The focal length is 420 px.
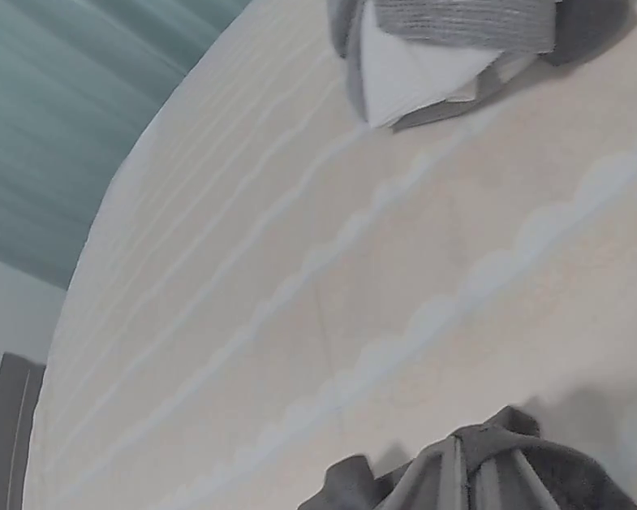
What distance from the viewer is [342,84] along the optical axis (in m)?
0.315

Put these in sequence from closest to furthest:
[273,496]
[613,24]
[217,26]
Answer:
[613,24] → [273,496] → [217,26]

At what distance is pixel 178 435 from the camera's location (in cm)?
30.2

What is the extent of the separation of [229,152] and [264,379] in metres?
0.296

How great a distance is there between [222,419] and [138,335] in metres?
0.245

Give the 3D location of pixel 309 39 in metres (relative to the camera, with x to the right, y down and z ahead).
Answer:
(-0.020, -0.235, 0.443)

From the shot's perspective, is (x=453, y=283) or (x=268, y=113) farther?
(x=268, y=113)

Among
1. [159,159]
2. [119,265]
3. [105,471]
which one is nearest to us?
[105,471]

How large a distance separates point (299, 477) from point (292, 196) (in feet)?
0.583

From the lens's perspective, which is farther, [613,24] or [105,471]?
[105,471]

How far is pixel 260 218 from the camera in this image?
1.057 ft

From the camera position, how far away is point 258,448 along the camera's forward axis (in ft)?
0.720

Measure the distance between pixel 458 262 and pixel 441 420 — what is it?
61mm

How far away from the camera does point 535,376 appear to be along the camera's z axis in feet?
0.388

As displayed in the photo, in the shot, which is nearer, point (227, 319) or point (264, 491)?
point (264, 491)

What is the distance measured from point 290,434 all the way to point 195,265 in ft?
0.750

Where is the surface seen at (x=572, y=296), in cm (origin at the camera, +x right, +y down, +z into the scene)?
(7.9, 1.5, 11.7)

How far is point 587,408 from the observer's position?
3.98 inches

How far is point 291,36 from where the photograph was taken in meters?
0.509

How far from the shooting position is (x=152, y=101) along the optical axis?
160.9 centimetres

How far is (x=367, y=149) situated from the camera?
247 millimetres

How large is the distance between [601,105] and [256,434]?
230mm

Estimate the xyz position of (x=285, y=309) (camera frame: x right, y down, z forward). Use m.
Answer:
(-0.019, 0.031, 0.247)
